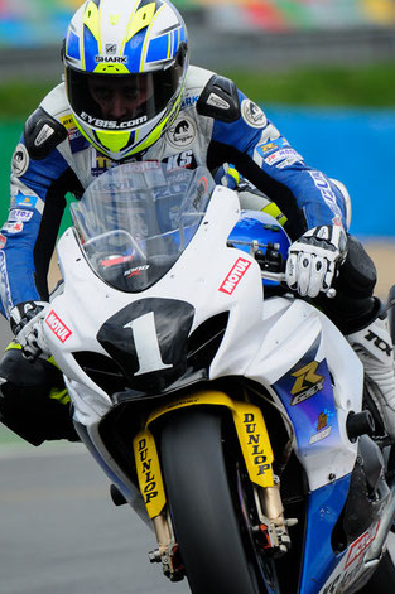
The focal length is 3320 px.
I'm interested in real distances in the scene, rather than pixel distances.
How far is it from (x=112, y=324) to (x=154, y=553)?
28.1 inches

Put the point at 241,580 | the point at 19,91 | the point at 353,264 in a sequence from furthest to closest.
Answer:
the point at 19,91
the point at 353,264
the point at 241,580

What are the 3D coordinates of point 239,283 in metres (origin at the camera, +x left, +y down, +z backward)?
(-0.11, -0.04, -8.73)

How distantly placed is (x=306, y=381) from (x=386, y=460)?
73.1 inches

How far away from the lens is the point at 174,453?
331 inches

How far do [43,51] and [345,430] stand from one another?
52905 mm

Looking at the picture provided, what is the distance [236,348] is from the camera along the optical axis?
8592 mm

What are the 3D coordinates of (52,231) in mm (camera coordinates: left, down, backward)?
(449, -203, -10293)

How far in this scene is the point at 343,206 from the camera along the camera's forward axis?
10.3 m

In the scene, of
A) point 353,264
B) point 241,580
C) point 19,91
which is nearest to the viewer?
point 241,580

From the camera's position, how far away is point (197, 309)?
8.55 m

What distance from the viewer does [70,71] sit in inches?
374

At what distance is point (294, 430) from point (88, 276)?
0.71 m

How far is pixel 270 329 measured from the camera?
8952mm

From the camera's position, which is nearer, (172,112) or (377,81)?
(172,112)

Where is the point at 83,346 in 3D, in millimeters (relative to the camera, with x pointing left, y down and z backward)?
(297, 129, -8682)

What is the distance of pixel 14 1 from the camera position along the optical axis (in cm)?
6108

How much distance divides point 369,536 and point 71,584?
4.31m

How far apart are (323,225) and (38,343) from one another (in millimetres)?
879

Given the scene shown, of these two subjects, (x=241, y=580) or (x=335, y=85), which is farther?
(x=335, y=85)

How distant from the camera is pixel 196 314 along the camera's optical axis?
8.54 m

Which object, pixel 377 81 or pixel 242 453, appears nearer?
pixel 242 453

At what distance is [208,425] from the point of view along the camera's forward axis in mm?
8471
